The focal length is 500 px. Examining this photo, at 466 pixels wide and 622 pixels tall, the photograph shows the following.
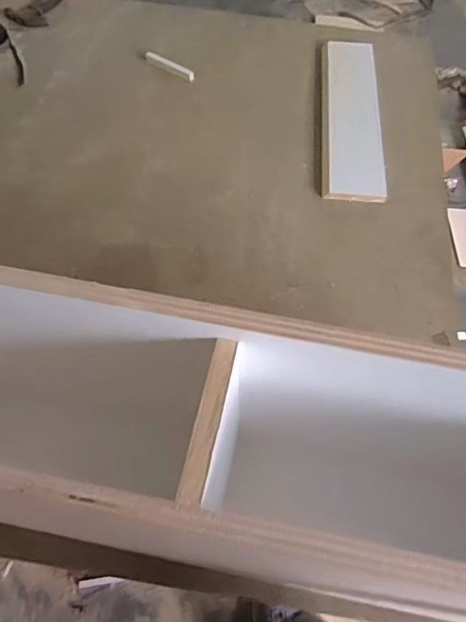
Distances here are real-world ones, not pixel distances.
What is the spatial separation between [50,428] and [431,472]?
501 mm

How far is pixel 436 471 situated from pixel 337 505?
0.146 meters

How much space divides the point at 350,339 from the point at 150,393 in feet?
1.195

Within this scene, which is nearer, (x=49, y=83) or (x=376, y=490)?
(x=376, y=490)

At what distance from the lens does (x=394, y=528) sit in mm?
683

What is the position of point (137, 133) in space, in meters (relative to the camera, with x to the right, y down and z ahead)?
(-0.191, -0.364, 0.990)

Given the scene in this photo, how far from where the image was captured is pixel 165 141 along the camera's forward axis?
982 mm

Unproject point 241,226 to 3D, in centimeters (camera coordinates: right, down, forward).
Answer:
(1.7, -15.7, 88.4)

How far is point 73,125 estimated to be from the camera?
100.4cm

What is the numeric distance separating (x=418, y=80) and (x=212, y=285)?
692mm

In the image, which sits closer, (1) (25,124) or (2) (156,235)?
(2) (156,235)

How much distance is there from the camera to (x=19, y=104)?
102.1cm

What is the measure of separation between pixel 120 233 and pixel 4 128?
0.367m

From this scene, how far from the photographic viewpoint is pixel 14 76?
1053mm

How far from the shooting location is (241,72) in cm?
107.3

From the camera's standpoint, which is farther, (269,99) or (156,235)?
(269,99)

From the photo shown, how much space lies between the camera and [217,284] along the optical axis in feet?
2.688

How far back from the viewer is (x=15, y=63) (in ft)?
3.516

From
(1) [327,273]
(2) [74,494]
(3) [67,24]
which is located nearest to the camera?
(2) [74,494]

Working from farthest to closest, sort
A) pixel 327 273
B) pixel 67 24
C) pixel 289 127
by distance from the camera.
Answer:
pixel 67 24, pixel 289 127, pixel 327 273

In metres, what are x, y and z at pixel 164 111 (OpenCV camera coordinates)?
(-0.141, -0.425, 1.021)

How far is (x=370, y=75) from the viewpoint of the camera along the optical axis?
1025 mm

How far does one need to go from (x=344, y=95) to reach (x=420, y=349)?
2.615 feet
